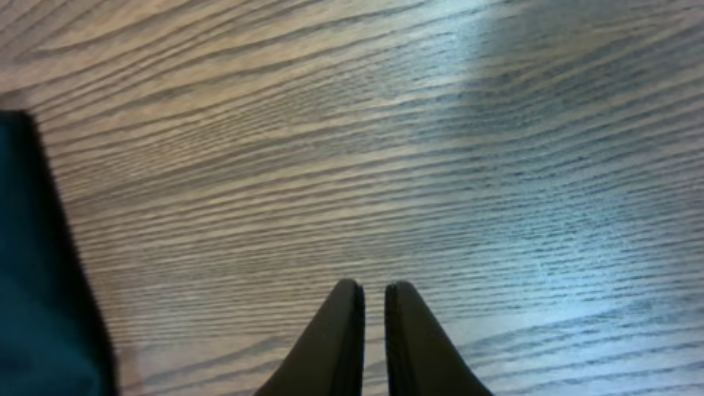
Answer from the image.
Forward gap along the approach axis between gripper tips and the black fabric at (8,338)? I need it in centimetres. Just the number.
13.2
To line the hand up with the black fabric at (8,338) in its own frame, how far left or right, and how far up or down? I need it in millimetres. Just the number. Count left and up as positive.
+220, -159
